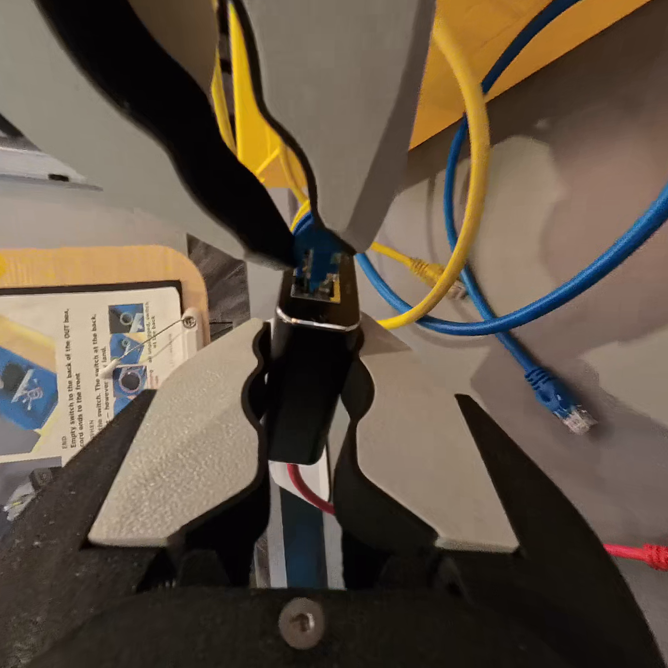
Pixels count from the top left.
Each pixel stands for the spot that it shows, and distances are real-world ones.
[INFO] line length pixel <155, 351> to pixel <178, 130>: 31.5 centimetres
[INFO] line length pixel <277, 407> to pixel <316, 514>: 38.1 centimetres
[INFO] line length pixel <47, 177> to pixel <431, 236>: 420.8 centimetres
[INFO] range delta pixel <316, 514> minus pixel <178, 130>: 37.6 centimetres
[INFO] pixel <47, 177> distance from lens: 332.5 centimetres
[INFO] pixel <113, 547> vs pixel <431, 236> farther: pixel <431, 236>
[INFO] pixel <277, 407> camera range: 11.0 centimetres
